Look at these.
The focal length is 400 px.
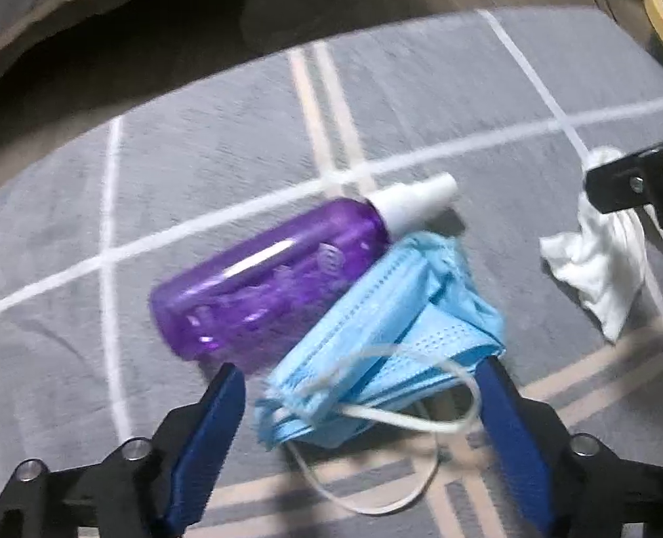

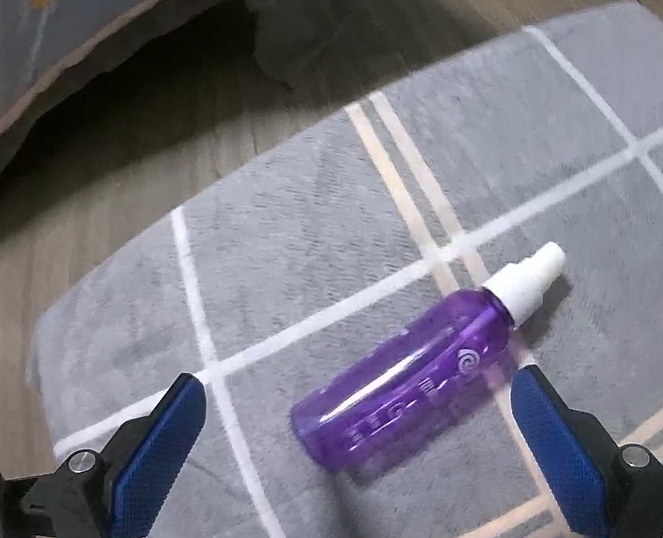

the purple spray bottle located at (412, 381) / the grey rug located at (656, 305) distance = 12.1 centimetres.
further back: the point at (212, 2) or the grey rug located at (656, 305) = The point at (212, 2).
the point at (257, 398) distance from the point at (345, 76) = 49.4 centimetres.
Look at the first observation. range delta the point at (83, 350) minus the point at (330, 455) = 2.3 centimetres.
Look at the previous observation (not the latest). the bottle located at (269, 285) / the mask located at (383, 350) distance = 4.5 centimetres.
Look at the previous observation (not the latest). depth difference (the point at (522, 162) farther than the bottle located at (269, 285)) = 3.8 centimetres.
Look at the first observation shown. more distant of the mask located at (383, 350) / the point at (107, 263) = The point at (107, 263).
